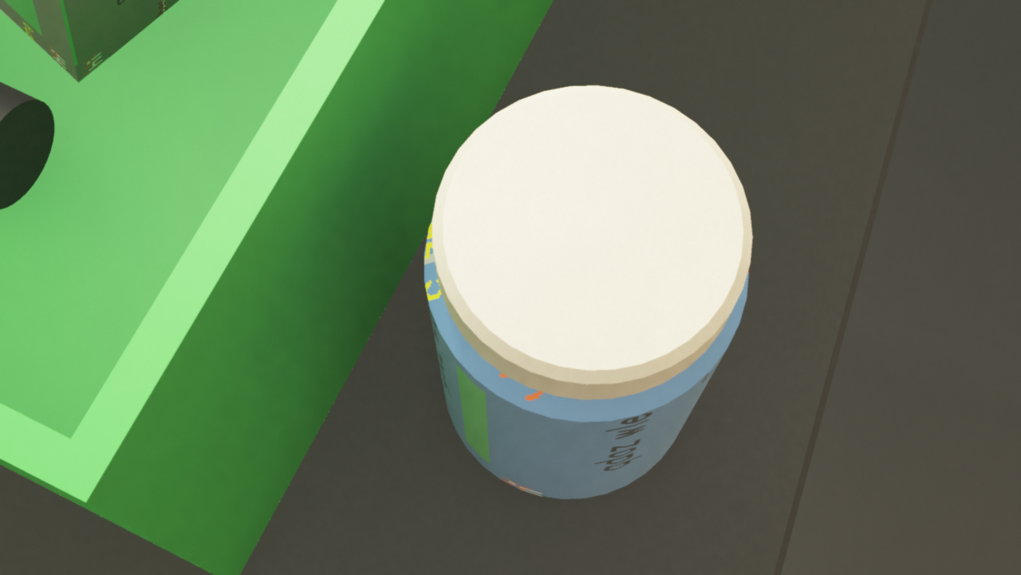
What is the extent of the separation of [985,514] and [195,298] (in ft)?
3.061

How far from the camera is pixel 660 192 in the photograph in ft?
0.777

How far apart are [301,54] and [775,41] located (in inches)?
5.32

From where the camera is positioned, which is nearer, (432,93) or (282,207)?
(282,207)

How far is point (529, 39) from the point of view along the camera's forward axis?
368 millimetres

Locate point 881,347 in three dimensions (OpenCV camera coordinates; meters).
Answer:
(0.306, 0.050, 1.073)

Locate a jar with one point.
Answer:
[583, 285]

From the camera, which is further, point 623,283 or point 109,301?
point 109,301

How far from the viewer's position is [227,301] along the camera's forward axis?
22.9cm

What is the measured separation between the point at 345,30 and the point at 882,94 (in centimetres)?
18.7

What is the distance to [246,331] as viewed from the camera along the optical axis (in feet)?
0.807

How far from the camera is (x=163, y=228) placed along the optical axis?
1.144 feet

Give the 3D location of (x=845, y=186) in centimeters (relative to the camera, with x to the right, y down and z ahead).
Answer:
(9.2, -2.8, 35.7)

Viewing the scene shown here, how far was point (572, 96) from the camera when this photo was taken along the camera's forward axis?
9.57 inches

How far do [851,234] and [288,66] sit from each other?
0.533 ft

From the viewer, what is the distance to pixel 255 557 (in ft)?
1.061

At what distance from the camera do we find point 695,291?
9.08 inches

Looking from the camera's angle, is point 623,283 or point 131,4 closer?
point 623,283
